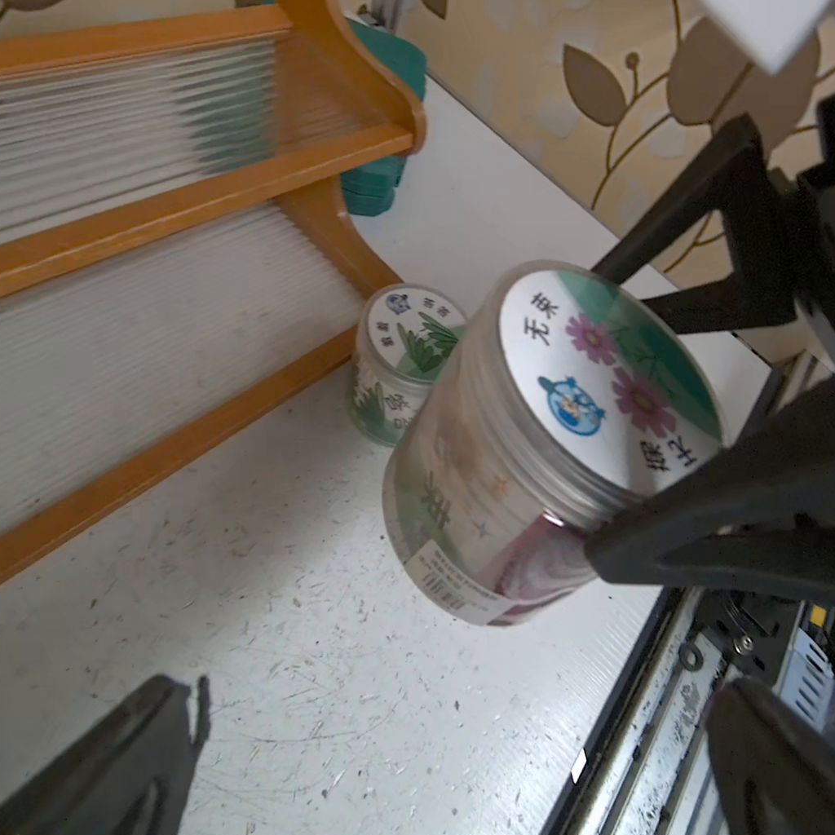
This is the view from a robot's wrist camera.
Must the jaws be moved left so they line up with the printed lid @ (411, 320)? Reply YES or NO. YES.
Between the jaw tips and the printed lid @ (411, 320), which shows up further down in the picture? In the picture, the jaw tips appear further down.
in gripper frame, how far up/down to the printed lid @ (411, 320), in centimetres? Move 3.9 centimetres down.
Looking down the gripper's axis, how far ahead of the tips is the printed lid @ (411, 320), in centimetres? The printed lid @ (411, 320) is 29.7 centimetres ahead.
